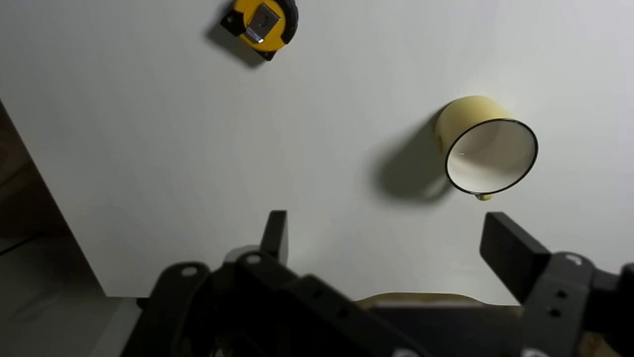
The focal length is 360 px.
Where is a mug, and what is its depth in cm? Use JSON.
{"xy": [487, 143], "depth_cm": 46.7}
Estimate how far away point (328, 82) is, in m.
0.44
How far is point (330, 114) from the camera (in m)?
0.47
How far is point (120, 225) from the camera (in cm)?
59.7
